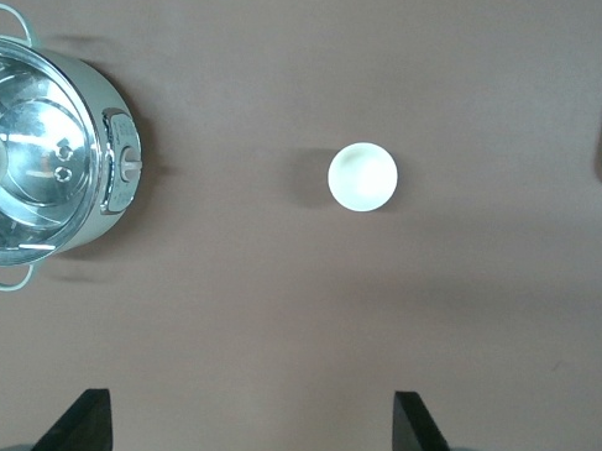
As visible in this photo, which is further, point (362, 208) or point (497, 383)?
point (497, 383)

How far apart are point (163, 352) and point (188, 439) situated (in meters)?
0.140

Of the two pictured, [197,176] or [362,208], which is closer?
[362,208]

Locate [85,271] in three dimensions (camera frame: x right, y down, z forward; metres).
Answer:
(-0.301, 0.064, 0.655)

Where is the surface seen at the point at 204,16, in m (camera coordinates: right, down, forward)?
(-0.120, -0.260, 0.597)

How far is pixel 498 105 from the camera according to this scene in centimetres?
61.0

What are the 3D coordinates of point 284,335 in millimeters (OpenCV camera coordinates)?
(-23, 154, 665)

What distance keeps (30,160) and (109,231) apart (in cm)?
13.4

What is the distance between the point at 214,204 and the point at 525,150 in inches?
16.00

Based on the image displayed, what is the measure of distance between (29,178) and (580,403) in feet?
2.596

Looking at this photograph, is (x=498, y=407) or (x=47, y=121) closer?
(x=47, y=121)

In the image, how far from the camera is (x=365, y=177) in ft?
1.850

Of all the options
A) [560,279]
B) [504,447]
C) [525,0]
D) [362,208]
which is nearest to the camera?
[362,208]

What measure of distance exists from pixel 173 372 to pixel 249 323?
0.135m

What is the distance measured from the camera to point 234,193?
2.080ft

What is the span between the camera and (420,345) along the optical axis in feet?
2.179

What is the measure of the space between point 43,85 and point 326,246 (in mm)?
395

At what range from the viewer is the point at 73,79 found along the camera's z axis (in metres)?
0.494

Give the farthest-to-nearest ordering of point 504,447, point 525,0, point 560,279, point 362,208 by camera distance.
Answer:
point 504,447 → point 560,279 → point 525,0 → point 362,208

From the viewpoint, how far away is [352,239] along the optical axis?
64.1 centimetres

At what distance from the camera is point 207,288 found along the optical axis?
2.153 ft

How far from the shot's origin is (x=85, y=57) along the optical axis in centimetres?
60.7

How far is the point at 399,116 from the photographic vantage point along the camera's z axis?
0.614m
